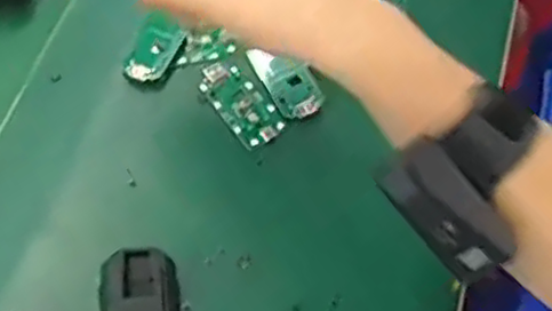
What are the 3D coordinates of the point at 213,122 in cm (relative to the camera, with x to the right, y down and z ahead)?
(-4.0, -2.1, 48.6)

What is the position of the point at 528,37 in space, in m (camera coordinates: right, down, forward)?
(0.301, -0.141, 0.944)

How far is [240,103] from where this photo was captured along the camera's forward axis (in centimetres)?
49.4

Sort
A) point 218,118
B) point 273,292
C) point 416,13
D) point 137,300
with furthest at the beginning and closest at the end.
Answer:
point 416,13 > point 218,118 > point 273,292 > point 137,300

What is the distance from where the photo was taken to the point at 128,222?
44.9 cm

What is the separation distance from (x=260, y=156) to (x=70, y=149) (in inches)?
4.66

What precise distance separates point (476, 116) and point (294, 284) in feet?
0.475

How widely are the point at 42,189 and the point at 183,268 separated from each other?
0.327 ft

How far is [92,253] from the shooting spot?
17.34 inches

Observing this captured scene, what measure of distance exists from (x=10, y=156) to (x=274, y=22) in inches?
7.56

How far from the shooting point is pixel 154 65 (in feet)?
1.617

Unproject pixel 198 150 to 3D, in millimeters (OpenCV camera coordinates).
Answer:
(-49, -3, 475)

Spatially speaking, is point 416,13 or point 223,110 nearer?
point 223,110

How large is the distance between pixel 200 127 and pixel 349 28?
0.475ft

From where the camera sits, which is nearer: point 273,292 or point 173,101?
point 273,292

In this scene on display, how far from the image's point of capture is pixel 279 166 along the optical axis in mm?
479

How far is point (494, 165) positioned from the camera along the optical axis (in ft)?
1.211

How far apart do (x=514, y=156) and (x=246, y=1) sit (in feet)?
0.488

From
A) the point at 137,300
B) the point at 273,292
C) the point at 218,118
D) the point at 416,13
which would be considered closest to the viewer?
the point at 137,300

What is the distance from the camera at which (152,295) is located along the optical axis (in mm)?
395

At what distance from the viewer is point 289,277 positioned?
441mm

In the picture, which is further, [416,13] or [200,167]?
[416,13]

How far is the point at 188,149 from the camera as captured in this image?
474mm
